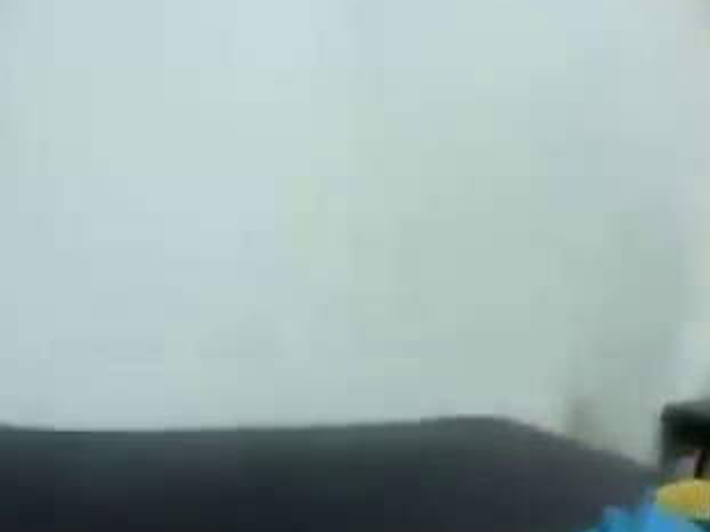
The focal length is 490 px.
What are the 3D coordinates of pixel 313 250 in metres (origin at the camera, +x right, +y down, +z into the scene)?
(-0.044, -0.018, 0.518)

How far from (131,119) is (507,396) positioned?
2.074 feet

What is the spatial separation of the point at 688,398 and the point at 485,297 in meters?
0.951

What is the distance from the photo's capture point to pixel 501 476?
0.409 meters

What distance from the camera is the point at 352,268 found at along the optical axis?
0.545 meters

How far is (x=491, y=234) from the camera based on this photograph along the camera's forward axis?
65.3 centimetres

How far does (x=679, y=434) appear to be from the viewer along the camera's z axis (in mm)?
1018

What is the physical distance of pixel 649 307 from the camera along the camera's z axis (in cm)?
91.1

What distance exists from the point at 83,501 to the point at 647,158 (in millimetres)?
1048

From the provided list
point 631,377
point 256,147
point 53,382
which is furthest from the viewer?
point 631,377

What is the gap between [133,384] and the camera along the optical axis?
0.421 meters

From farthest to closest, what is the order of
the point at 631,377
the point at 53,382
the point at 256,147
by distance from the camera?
the point at 631,377
the point at 256,147
the point at 53,382

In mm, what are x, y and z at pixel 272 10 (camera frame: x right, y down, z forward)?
(-100, -271, 458)

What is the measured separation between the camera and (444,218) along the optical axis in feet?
1.994

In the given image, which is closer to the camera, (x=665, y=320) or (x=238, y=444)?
(x=238, y=444)

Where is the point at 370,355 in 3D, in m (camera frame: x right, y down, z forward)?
(0.018, 0.105, 0.567)

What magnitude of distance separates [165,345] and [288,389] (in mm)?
147

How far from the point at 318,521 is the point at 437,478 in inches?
5.70

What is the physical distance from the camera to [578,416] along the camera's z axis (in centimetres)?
80.7

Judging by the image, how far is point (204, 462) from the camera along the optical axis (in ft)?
1.181

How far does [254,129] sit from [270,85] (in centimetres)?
4.8

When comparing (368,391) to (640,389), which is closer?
(368,391)

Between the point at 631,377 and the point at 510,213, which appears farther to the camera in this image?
the point at 631,377
